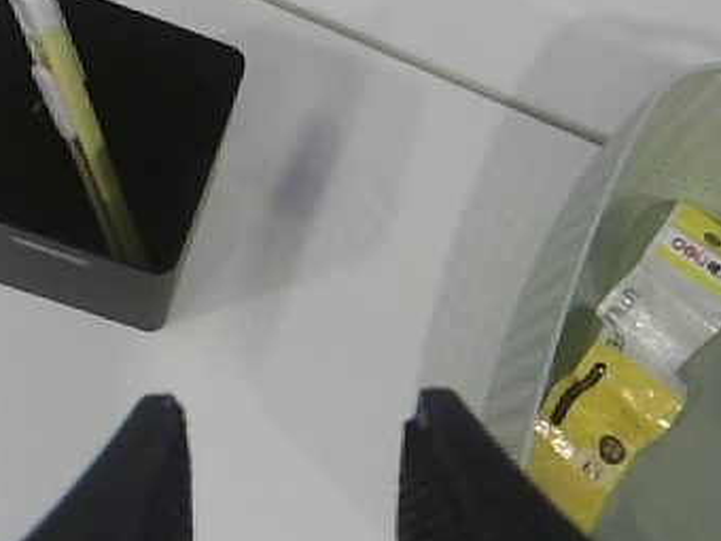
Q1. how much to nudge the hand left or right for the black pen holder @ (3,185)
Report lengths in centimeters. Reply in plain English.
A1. Maybe 8.6 centimeters to the left.

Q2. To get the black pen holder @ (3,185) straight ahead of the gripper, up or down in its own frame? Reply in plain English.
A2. Go down.

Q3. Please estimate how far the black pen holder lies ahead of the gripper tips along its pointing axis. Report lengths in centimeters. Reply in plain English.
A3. Looks like 20.0 centimeters.

